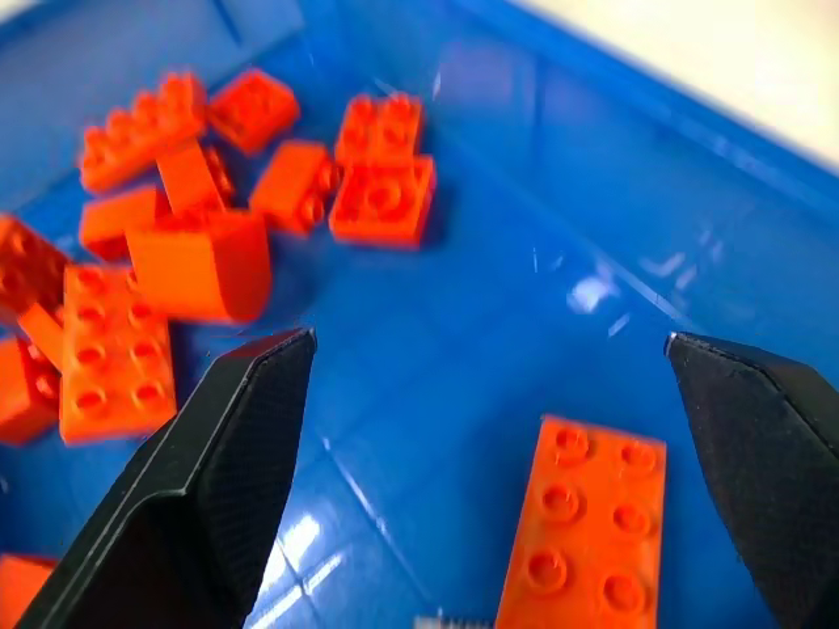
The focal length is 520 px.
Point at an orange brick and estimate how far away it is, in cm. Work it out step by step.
Pixel: (584, 564)
Edge pixels: (520, 521), (658, 552)
Size in the image = sqrt((658 - 520)^2 + (552 - 521)^2) = 141 px
True size ≈ 3.1 cm
Distance from the camera = focal length * true size / size in the image = 520 * 3.1 / 141 = 11.4 cm
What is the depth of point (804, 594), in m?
0.065
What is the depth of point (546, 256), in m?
0.171
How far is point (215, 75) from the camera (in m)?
0.248
